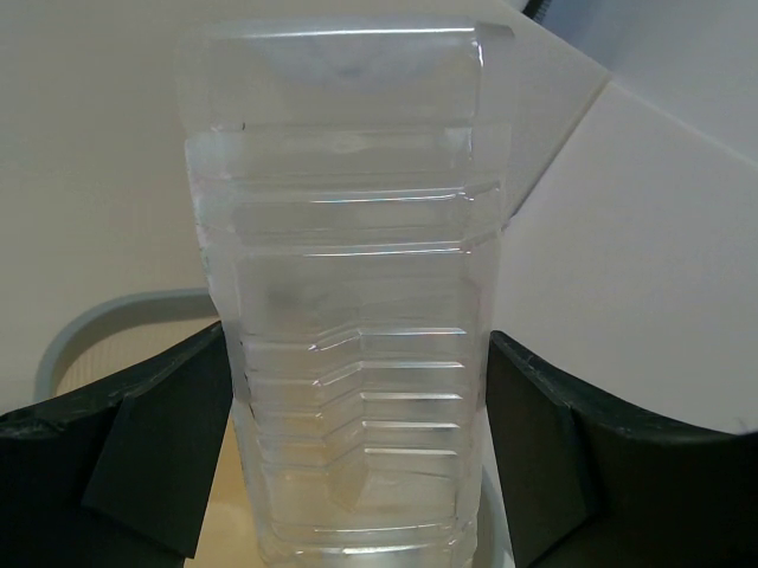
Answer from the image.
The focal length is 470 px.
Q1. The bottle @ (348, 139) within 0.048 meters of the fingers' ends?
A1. no

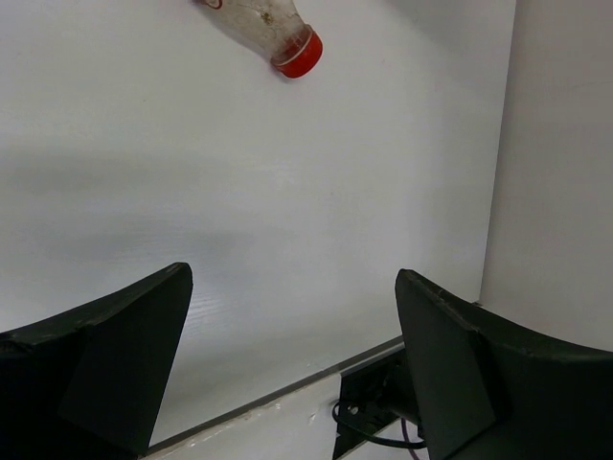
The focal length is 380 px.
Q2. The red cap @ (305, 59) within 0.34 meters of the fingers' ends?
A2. yes

